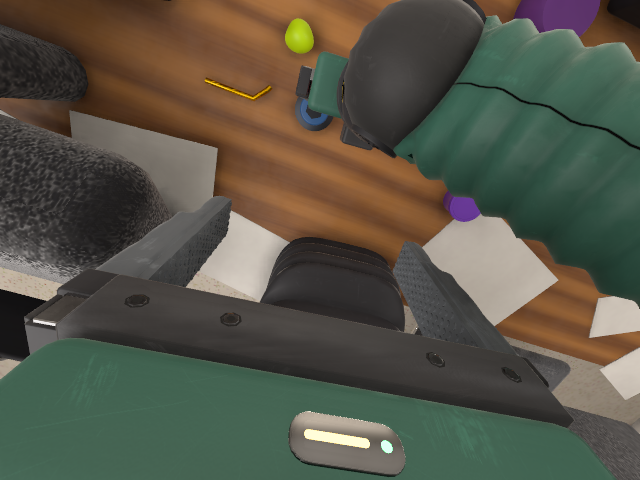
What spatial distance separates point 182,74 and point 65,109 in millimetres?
241

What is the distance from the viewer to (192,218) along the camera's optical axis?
13.4 centimetres

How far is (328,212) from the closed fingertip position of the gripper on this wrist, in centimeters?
45.9

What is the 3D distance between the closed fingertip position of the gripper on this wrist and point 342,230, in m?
0.475

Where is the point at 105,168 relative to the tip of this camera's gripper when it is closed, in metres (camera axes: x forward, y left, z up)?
(0.180, 0.268, 0.088)

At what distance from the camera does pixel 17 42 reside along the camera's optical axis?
0.418 m

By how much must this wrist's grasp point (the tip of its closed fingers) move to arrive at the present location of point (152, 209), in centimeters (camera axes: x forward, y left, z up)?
(22.8, 23.7, 4.2)

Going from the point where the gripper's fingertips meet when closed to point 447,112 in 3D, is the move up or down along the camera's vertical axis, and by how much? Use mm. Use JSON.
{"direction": "up", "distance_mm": 48}

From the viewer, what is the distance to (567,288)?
0.724 meters

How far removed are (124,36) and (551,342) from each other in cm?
120.1

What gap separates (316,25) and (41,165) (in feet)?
1.512

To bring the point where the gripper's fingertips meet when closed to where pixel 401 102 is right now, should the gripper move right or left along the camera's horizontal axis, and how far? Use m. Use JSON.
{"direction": "right", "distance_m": 0.038}

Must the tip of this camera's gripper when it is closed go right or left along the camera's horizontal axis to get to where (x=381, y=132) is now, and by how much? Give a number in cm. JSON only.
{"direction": "right", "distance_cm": 3.2}

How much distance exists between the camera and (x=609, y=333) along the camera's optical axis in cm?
77.8

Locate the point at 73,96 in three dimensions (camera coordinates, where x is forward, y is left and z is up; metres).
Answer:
(0.526, 0.447, 0.260)

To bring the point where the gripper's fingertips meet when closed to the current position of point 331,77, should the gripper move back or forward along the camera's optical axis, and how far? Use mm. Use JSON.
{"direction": "forward", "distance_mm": 67}

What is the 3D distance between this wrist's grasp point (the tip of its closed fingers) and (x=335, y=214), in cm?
46.1

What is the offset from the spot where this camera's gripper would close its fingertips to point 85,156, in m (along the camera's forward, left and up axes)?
(0.178, 0.292, 0.103)

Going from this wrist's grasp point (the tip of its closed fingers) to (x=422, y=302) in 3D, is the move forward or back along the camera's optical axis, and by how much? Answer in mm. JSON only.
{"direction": "back", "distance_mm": 40}

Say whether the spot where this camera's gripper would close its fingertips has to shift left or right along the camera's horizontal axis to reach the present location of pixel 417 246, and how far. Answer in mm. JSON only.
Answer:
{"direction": "right", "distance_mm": 63}
